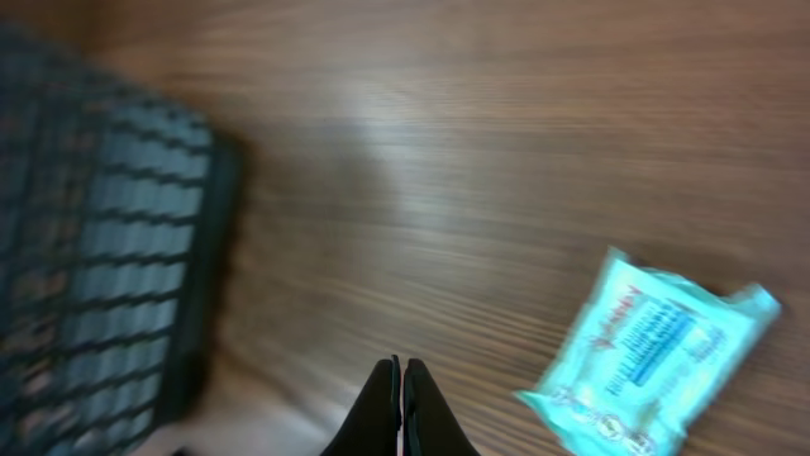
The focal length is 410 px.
The gap from the gripper tips to the green packet at column 662, row 337 is around 0.177 metres.
